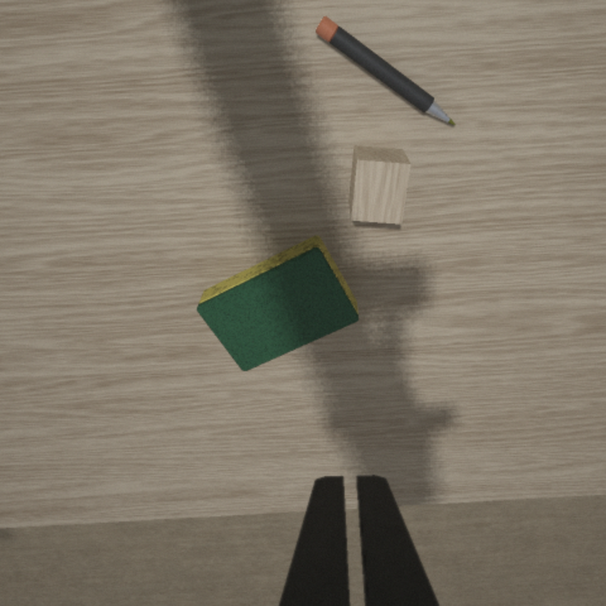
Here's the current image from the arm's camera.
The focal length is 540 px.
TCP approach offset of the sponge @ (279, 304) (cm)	26
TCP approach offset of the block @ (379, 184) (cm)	25
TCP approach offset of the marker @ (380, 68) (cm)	28
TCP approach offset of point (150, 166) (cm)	29
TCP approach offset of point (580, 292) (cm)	29
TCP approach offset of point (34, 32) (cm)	29
